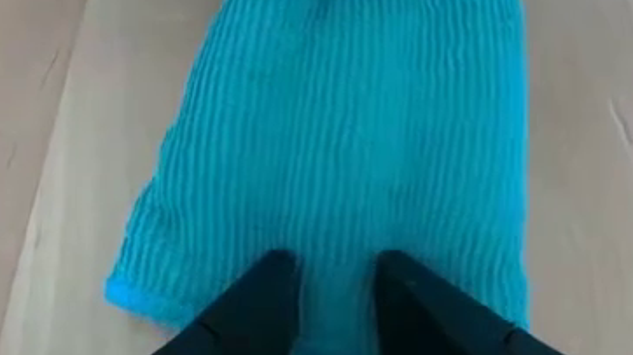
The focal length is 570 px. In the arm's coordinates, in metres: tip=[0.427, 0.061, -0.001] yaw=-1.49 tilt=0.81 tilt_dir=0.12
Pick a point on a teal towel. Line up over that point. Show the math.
Teal towel: pixel (341, 156)
Spot straight below the gripper: (335, 277)
Offset right in the picture ≈ 0.002 m
Offset up in the picture ≈ 0.024 m
Picture right, in the arm's axes = (cos(yaw), sin(yaw)) = (cos(-1.49), sin(-1.49)) = (0.081, -0.997)
Picture up, in the arm's axes = (-sin(yaw), cos(yaw)) = (0.997, 0.081)
Move = offset right × picture right + offset up × picture up = 0.002 × (0.081, -0.997) + 0.024 × (0.997, 0.081) = (0.024, 0.000) m
New position = tip + move = (0.427, 0.061) + (0.024, 0.000) = (0.451, 0.061) m
Length of the move = √(0.024² + 0.000²) = 0.024 m
Lined up already (within 0.02 m)? 0.024 ≥ 0.02, so no
